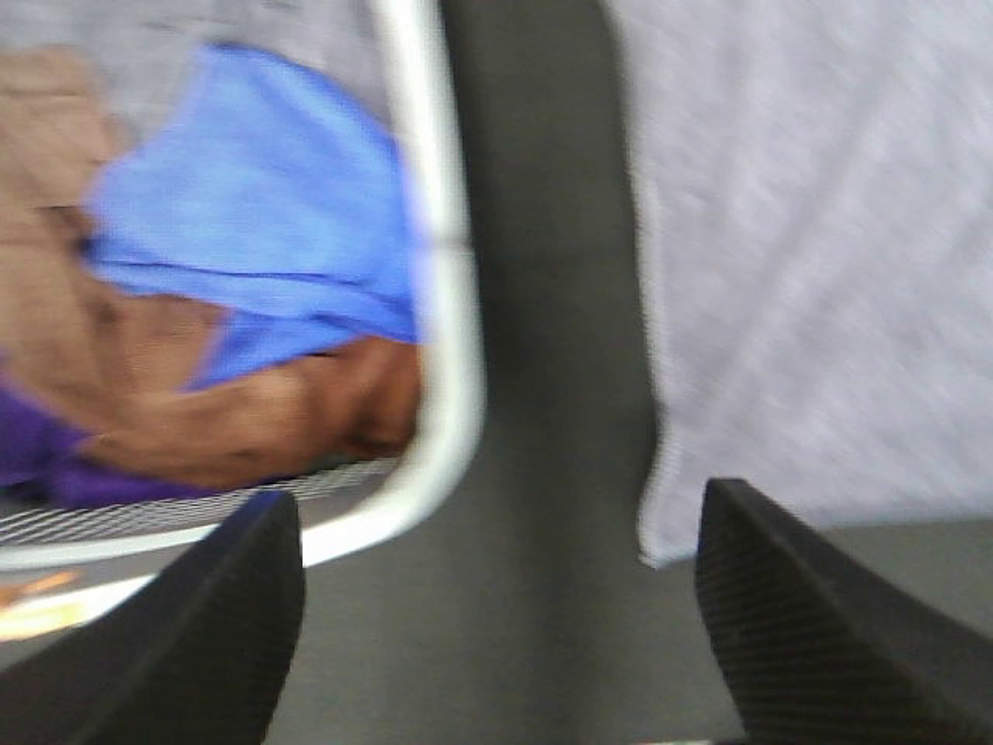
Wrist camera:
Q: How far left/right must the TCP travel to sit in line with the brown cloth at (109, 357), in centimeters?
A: That's 17.4 cm left.
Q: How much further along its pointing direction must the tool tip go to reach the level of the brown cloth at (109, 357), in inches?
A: Something like 9.1 in.
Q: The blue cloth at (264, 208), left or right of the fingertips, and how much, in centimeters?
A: Should be 10.5 cm left.
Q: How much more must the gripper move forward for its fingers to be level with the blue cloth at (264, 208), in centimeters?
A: About 26.5 cm along the axis.
